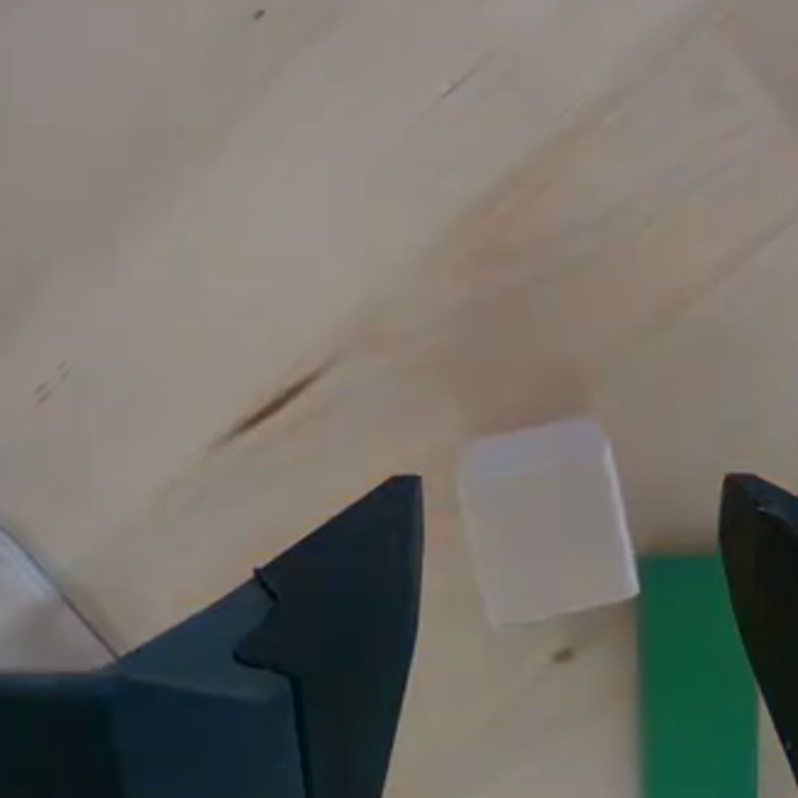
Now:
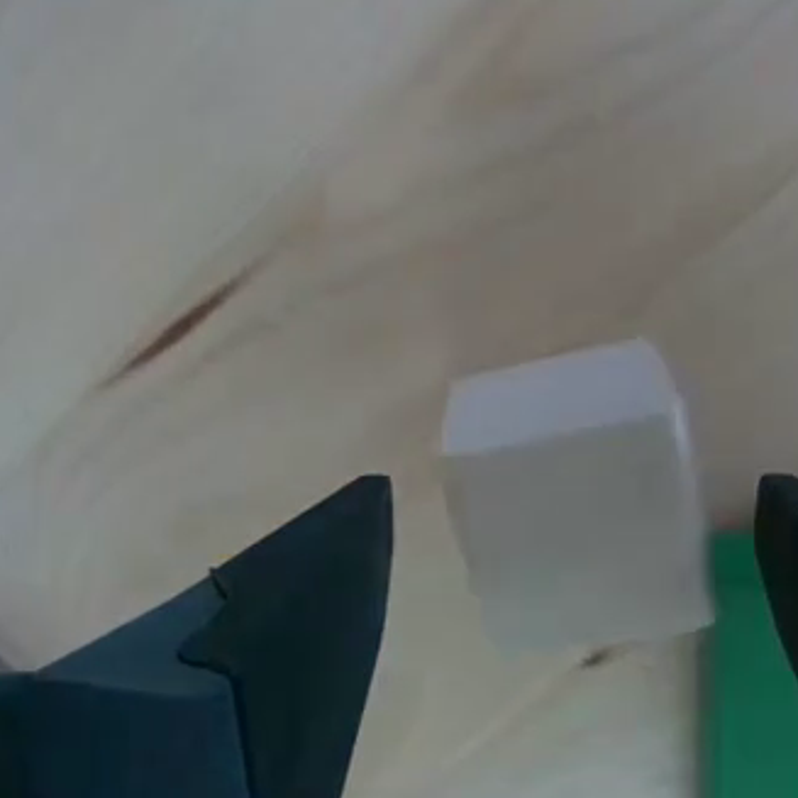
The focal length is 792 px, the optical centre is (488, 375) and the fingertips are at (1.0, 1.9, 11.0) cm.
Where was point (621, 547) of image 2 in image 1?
[572, 548]
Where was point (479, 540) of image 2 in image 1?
[478, 540]
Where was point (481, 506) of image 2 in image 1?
[480, 516]
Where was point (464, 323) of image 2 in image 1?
[469, 403]
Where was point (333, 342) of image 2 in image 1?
[379, 415]
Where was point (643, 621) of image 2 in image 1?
[588, 591]
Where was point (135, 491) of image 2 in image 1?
[233, 522]
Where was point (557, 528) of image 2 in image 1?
[530, 533]
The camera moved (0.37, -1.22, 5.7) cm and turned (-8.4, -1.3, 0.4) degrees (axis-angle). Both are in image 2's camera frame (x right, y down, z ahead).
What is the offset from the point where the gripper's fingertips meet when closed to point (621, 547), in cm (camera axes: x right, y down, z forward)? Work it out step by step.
Match in image 1: (572, 548)
Lens distortion: small
Corrected for the turn = (572, 548) rotated by (8.4, 1.3, -0.4) degrees = (589, 429)
Parallax in y = 429 - 547 = -118 px
Pixels from centre = 429 - 375 = 54 px
Depth = (focal length * move down - pixels from centre * move ahead) / parallax = (792 * (-1.22) - 54 * 5.7) / (-118) = (-966.24 - 307.8) / (-118) = -1274.04 / (-118) = 10.8 cm
Right of the camera = (x - centre x) * depth / focal length = (621 - 488) * 10.8 / 792 = 1.8 cm
Down from the camera = (y - centre y) * depth / focal length = (547 - 375) * 10.8 / 792 = 2.3 cm
From the fingertips = (right, down, depth) - fingertips = (1.8, 2.3, 10.8) - (1.0, 1.9, 11.0) = (0.8, 0.4, -0.2) cm
Between the fingers? yes
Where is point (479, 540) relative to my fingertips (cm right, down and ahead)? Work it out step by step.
Match in image 1: (478, 540)
Lens distortion: small
Corrected for the turn = (478, 540) rotated by (8.4, 1.3, -0.4) degrees = (497, 422)
Parallax in y = 422 - 540 = -118 px
Pixels from centre = 422 - 375 = 47 px
Depth = (focal length * move down - pixels from centre * move ahead) / parallax = (792 * (-1.22) - 47 * 5.7) / (-118) = (-966.24 - 267.9) / (-118) = -1234.14 / (-118) = 10.5 cm
Right of the camera = (x - centre x) * depth / focal length = (479 - 488) * 10.5 / 792 = -0.1 cm
Down from the camera = (y - centre y) * depth / focal length = (540 - 375) * 10.5 / 792 = 2.2 cm
From the fingertips = (right, down, depth) - fingertips = (-0.1, 2.2, 10.5) - (1.0, 1.9, 11.0) = (-1.1, 0.3, -0.5) cm
Between the fingers? yes
